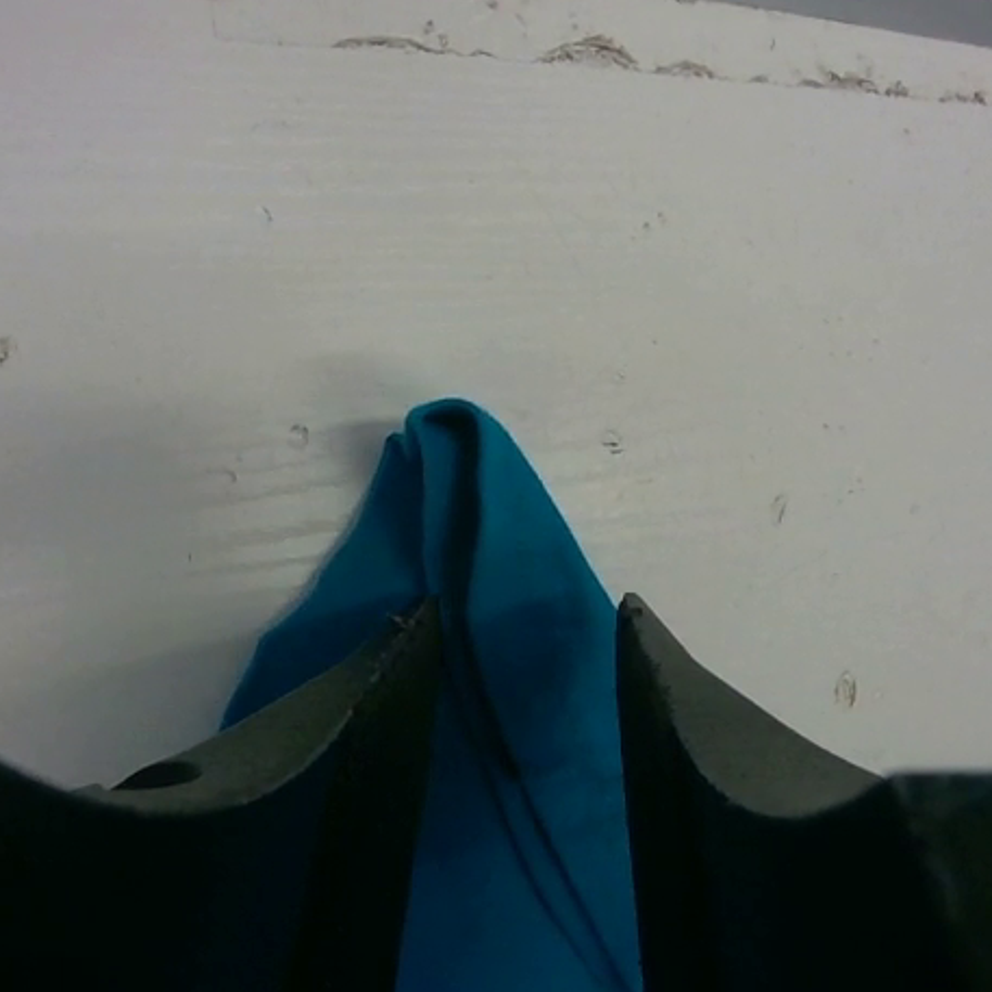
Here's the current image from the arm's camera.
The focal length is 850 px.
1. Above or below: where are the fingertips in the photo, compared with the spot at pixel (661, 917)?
Above
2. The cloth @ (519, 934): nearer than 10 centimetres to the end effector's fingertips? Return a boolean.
True
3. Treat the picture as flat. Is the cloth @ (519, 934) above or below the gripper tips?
Below
